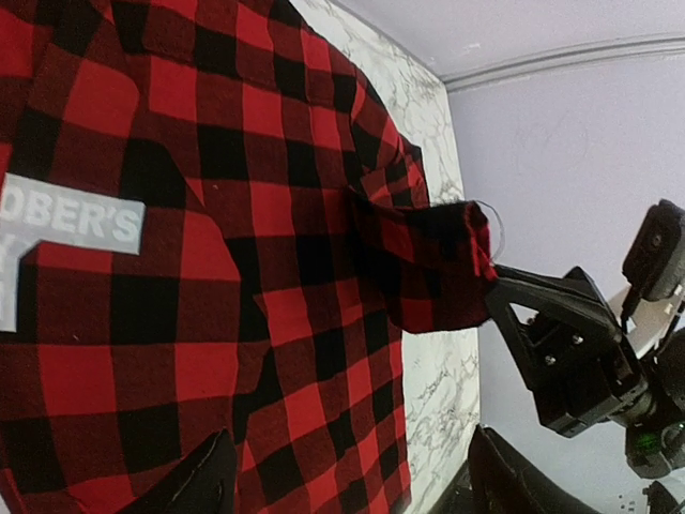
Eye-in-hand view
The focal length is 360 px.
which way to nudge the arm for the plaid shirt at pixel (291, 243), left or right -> left
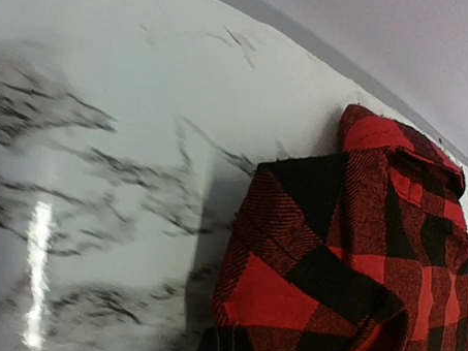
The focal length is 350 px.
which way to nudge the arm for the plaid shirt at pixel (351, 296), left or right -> right
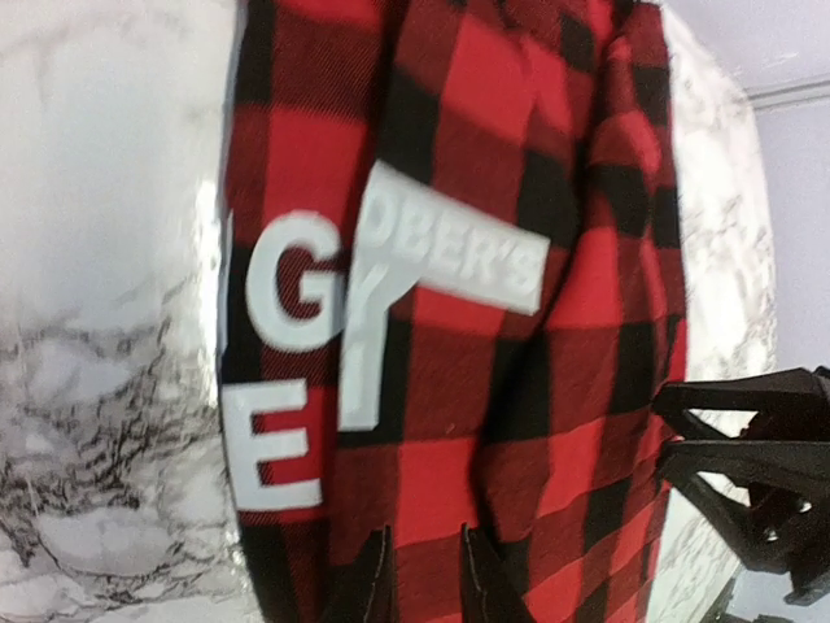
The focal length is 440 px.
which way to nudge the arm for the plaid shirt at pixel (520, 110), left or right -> right
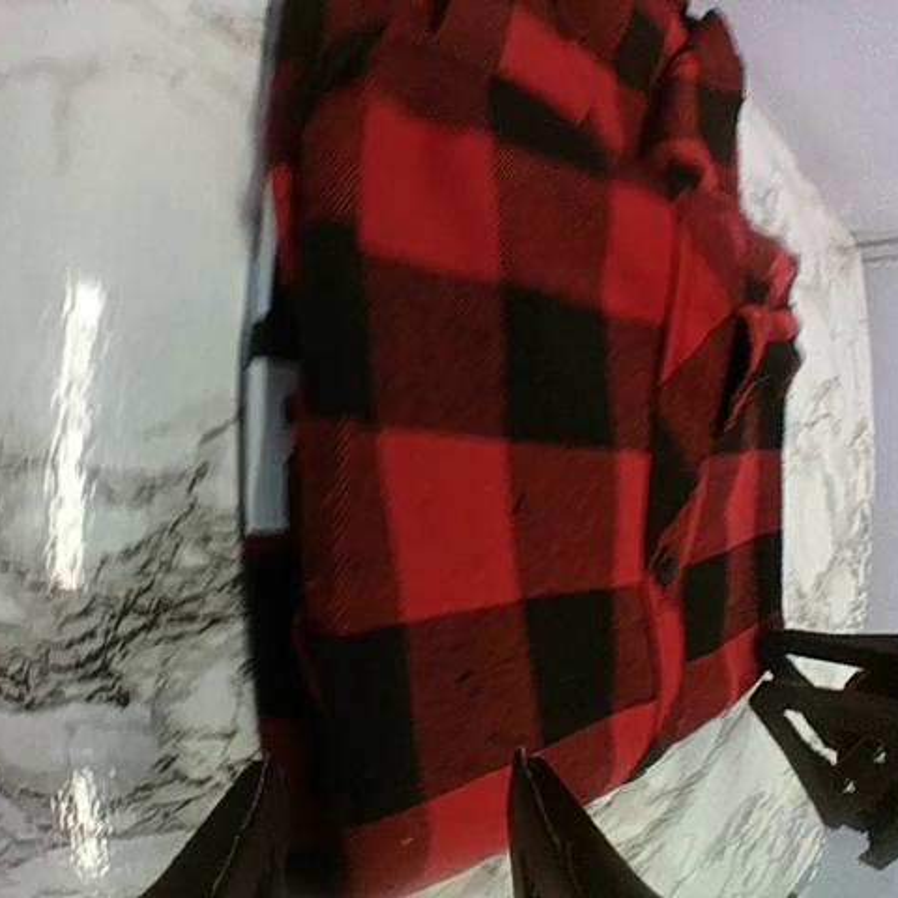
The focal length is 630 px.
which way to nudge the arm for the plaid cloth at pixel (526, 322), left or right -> right
